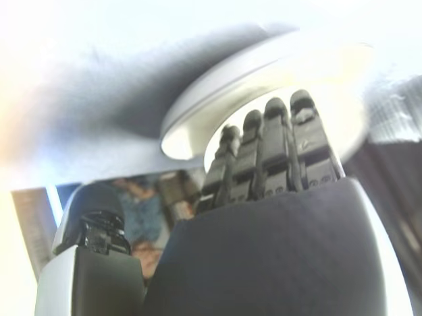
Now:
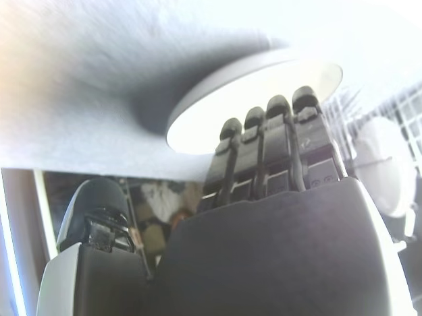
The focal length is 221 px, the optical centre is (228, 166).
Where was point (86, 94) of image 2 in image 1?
[60, 124]
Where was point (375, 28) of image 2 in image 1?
out of view
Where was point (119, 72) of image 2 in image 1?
[80, 98]
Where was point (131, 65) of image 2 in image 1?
[89, 88]
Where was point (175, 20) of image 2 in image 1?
[112, 30]
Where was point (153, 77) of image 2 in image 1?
[124, 92]
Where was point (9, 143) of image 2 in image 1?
[16, 174]
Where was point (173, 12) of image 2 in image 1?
[104, 22]
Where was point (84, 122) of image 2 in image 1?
[77, 145]
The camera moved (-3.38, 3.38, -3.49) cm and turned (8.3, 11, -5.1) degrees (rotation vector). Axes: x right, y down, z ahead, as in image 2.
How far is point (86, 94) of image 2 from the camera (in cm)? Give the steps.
Same point in image 1: (60, 124)
Lens distortion: small
With the camera's turn undone = (60, 124) rotated by (-8.3, -11, 5.1) degrees = (-10, 133)
Shift in x = -10 - 86 = -96 px
Pixels from centre = -10 - 228 = -238 px
Depth = (focal length · move right - pixels from centre · move ahead) / shift = (221 · (-3.38) - (-238) · (-3.49)) / (-96) = (-746.98 - 830.62) / (-96) = -1577.6 / (-96) = 16.4 cm
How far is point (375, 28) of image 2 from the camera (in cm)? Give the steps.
Same point in image 1: out of view, so can't triangulate
Depth by eye ≈ 21.2 cm
